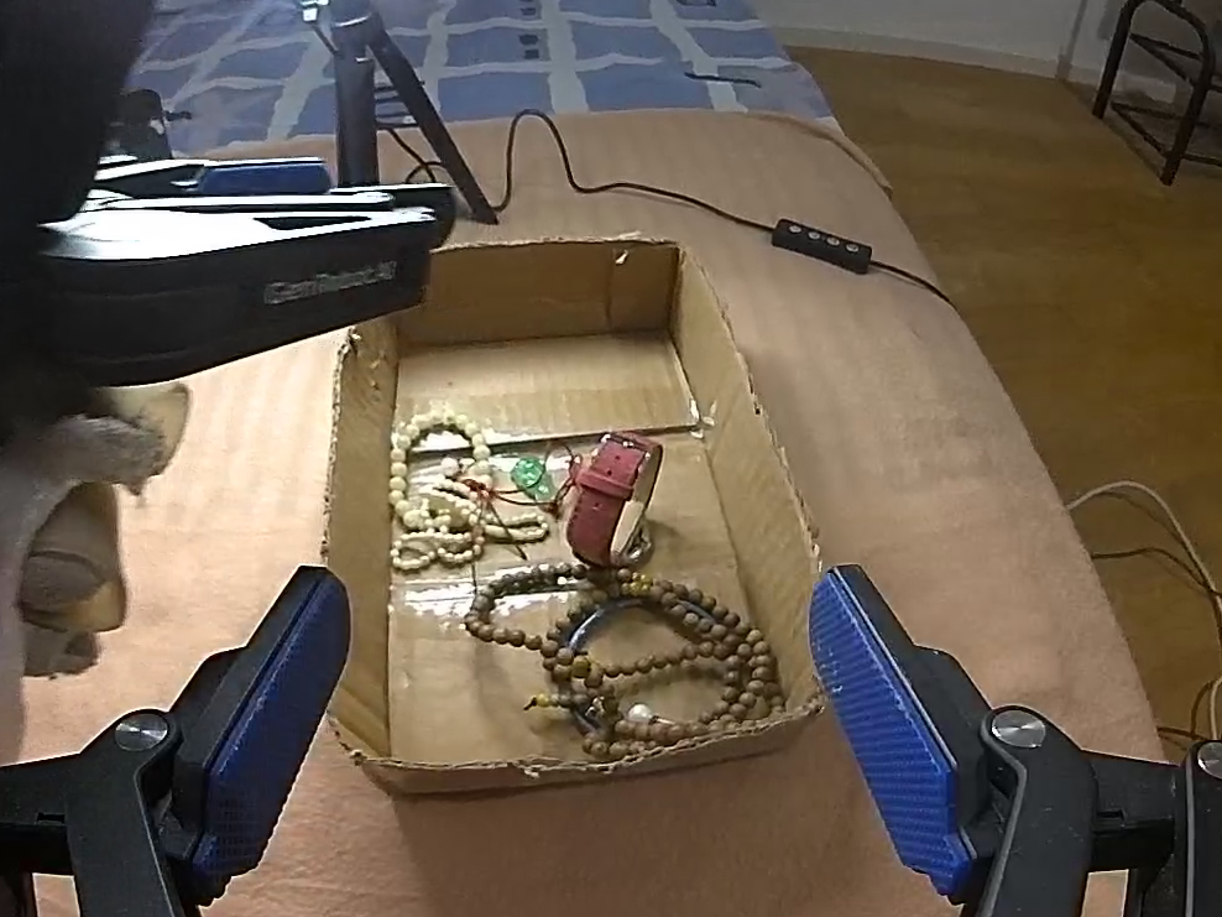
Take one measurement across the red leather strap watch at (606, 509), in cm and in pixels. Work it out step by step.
True span ≈ 5.4 cm
Endpoints: (595, 566), (623, 434)
Span in the image = √((623 − 595)² + (566 − 434)²) = 135 px
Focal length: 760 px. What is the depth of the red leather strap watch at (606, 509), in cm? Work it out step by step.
Distance from the camera = focal length × true span / span in the image = 760 × 5.4 / 135 = 30.4 cm
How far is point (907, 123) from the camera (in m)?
1.40
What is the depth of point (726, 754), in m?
0.24
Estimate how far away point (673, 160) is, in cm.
59.1
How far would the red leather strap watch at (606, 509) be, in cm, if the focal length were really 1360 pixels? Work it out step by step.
Distance from the camera = focal length × true span / span in the image = 1360 × 5.4 / 135 = 54.4 cm
